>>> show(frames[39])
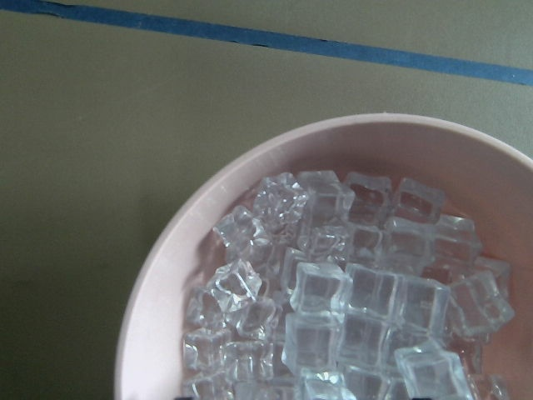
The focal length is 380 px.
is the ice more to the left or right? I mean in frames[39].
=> Right
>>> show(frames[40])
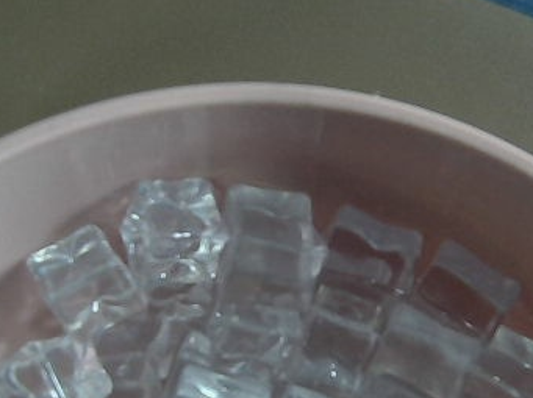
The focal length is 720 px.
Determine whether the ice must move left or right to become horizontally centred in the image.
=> Right
